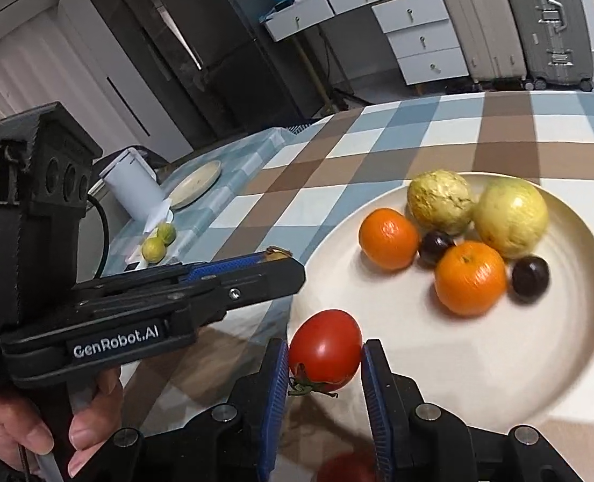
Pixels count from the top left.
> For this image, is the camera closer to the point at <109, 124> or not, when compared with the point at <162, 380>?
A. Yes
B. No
B.
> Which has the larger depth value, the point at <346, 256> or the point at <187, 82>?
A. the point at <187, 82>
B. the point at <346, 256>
A.
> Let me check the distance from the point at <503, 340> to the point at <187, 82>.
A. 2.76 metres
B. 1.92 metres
A.
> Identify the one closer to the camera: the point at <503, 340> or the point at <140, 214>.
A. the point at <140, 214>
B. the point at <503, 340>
B.
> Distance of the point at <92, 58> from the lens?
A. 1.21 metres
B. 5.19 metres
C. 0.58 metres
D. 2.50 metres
D.
